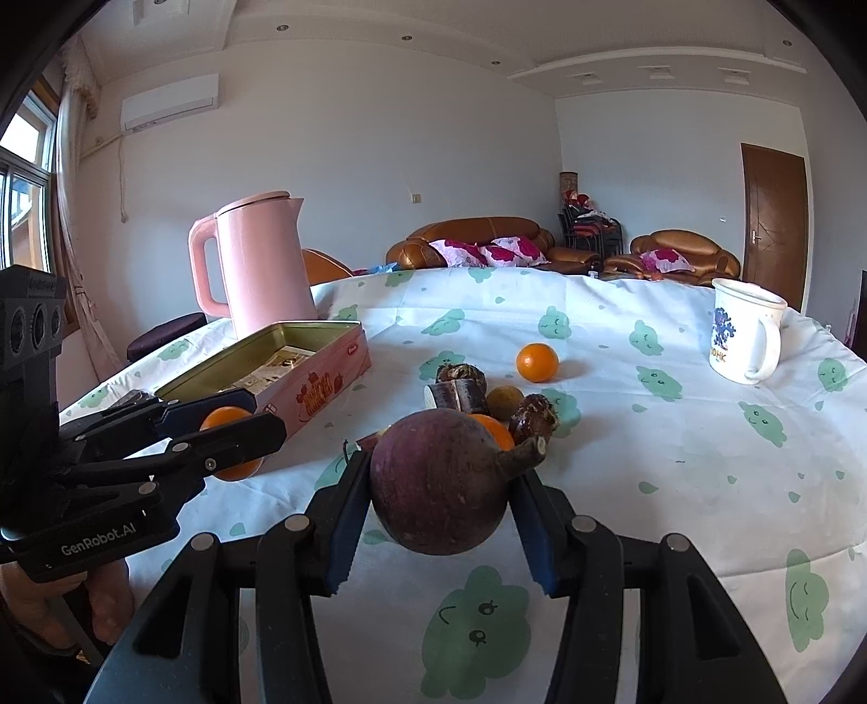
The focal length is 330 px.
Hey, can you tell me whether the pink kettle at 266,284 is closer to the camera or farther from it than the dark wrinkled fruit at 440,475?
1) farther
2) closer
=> 1
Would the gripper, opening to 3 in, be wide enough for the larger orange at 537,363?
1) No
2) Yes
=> 2
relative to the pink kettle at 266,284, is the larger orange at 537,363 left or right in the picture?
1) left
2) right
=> 2
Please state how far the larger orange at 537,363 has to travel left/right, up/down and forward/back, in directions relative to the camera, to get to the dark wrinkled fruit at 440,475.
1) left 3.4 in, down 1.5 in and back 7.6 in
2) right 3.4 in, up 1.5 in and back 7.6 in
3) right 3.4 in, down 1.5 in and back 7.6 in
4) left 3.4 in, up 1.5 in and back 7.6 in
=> 1
